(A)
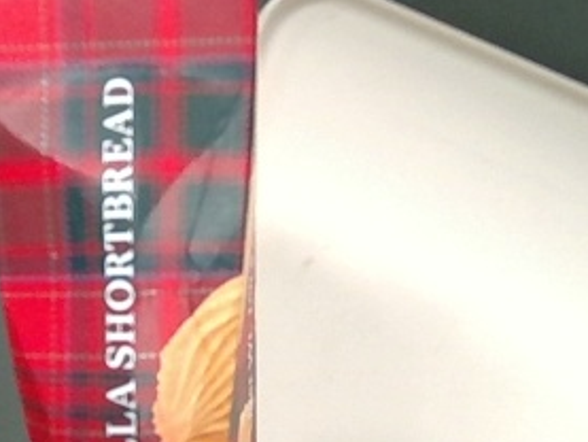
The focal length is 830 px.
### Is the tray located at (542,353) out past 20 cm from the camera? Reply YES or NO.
YES

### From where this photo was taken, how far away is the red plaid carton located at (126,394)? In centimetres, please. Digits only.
12.0

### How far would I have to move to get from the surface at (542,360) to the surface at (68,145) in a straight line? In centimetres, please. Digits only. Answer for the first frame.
36.1

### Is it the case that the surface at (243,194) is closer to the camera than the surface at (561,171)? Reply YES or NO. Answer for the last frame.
YES

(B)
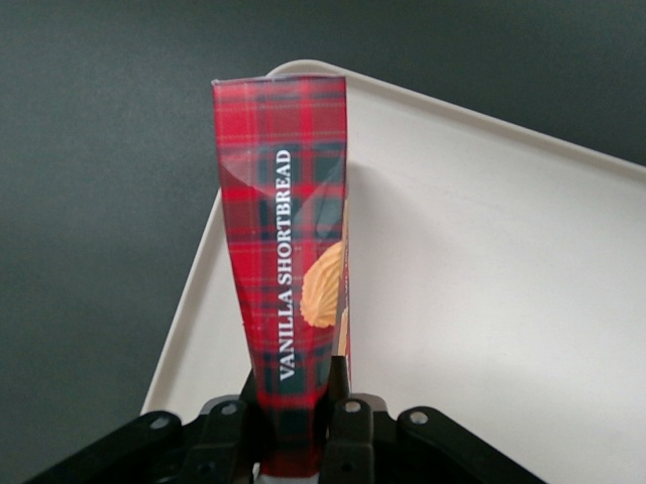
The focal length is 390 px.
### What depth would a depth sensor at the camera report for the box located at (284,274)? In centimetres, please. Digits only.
12.3

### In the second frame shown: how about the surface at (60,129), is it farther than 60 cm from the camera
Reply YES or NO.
NO

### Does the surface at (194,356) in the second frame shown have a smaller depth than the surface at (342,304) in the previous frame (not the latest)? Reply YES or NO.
YES

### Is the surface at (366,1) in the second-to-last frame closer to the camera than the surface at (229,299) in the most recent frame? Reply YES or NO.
NO

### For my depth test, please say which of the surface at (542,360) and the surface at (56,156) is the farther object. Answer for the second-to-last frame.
surface at (542,360)

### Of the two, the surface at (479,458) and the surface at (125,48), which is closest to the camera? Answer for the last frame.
surface at (479,458)

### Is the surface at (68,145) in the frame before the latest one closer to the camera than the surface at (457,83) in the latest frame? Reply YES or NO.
YES

